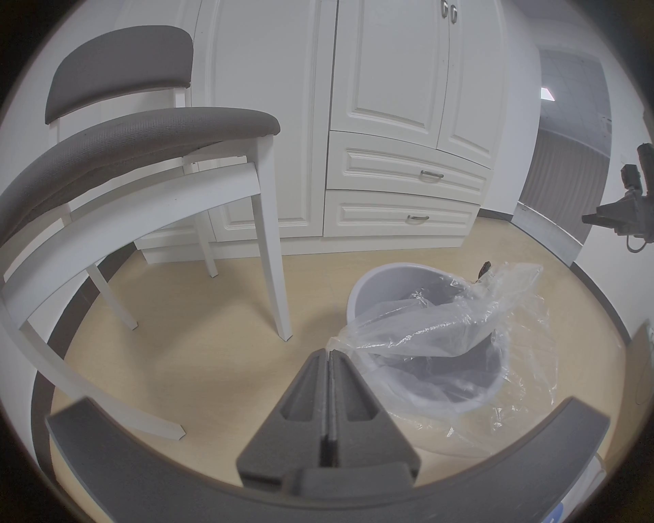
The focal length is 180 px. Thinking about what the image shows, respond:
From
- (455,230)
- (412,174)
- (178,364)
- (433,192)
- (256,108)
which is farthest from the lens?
(455,230)

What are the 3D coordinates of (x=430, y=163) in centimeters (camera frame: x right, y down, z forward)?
(37.7, -36.2, 53.7)

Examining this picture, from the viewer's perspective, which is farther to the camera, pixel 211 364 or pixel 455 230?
pixel 455 230

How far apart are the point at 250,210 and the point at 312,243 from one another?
0.854ft

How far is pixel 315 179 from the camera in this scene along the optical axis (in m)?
0.529

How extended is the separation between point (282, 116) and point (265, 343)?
0.604 meters

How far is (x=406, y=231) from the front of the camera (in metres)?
0.717

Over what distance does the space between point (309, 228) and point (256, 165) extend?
0.452 meters

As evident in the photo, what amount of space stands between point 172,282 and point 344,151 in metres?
0.744

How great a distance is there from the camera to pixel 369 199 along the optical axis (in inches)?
23.68

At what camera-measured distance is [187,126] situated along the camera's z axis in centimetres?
9.0

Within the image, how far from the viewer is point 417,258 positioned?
28.84 inches

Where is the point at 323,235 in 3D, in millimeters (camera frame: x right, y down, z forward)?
(-11, -103, 660)

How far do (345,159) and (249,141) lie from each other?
0.407 m

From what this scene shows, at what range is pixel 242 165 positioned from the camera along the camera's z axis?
6.66 inches

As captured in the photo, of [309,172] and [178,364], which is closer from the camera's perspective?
[178,364]

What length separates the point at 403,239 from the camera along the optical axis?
0.746m

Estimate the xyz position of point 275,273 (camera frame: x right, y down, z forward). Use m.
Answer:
(-0.084, 0.018, 0.284)

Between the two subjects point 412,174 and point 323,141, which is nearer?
point 323,141

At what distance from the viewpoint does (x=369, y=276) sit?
25.2 centimetres

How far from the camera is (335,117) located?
1.381 ft

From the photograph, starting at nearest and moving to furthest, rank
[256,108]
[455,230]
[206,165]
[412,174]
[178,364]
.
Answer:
[178,364] < [256,108] < [206,165] < [412,174] < [455,230]

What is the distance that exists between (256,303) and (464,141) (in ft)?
3.146
